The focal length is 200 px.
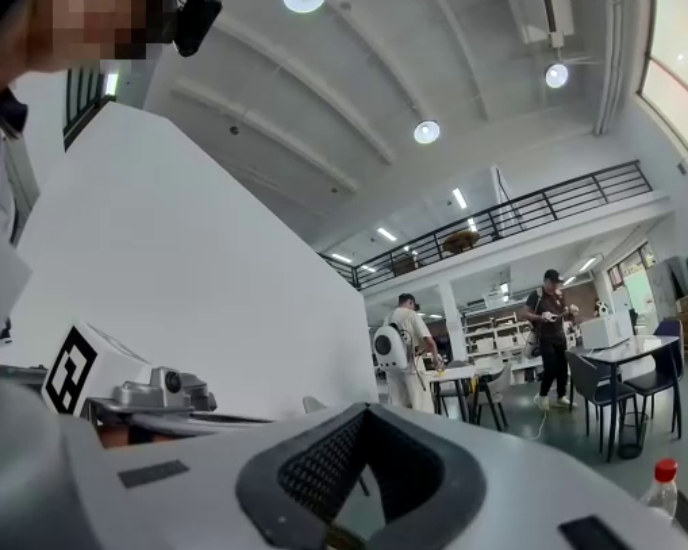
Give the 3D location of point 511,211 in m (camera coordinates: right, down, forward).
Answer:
(3.311, -1.390, 3.285)

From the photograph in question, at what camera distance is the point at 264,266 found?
1.964 m

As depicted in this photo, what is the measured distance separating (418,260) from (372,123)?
3362 millimetres

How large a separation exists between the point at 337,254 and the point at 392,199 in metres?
3.140

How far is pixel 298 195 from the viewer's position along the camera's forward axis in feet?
19.359

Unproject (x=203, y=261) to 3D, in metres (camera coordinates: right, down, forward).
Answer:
(-1.119, -0.128, 1.501)

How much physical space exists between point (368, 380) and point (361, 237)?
511.1 centimetres

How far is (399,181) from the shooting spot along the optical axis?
16.485 ft

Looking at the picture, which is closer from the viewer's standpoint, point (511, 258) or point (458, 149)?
point (511, 258)

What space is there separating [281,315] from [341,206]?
16.192 ft

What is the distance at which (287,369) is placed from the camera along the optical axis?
67.54 inches

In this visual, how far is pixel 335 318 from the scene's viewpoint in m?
2.509

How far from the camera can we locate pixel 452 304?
358.0cm

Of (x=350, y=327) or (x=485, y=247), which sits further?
(x=485, y=247)

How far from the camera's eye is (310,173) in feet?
17.350

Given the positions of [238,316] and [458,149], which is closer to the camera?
[238,316]

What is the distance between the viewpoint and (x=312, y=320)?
220.0 cm

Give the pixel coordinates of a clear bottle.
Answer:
[662, 488]
